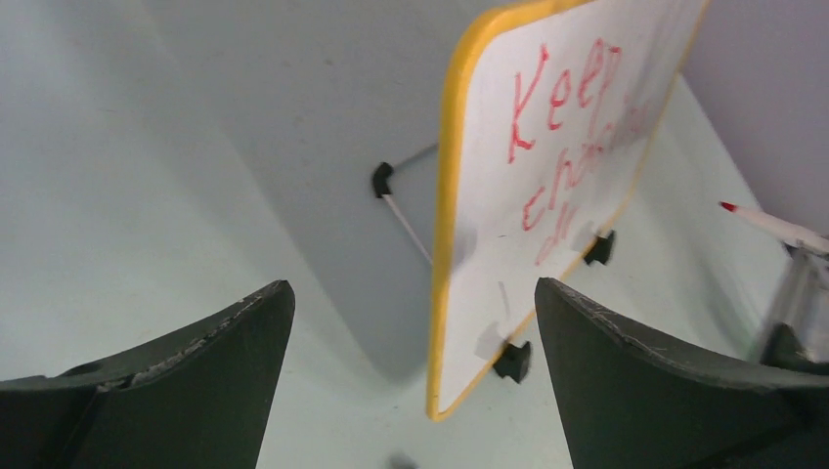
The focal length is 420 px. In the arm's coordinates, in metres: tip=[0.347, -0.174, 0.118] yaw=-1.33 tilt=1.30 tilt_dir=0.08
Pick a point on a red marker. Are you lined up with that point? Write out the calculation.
Red marker: pixel (799, 236)
Where the gripper would land if it went straight down: (318, 334)
Error right in the picture ~ 0.198 m
Error up in the picture ~ 0.039 m
Picture right, in the arm's axes = (cos(yaw), sin(yaw)) = (cos(-1.33), sin(-1.33)) = (0.238, -0.971)
Picture up, in the arm's axes = (-sin(yaw), cos(yaw)) = (0.971, 0.238)
Move = error right * picture right + error up * picture up = 0.198 * (0.238, -0.971) + 0.039 * (0.971, 0.238) = (0.085, -0.183) m
New position = tip + move = (0.347, -0.174) + (0.085, -0.183) = (0.432, -0.357) m
Distance to move = sqrt(0.085**2 + (-0.183)**2) = 0.202 m
Lined up (within 0.02 m)? 0.202 >= 0.02, so no
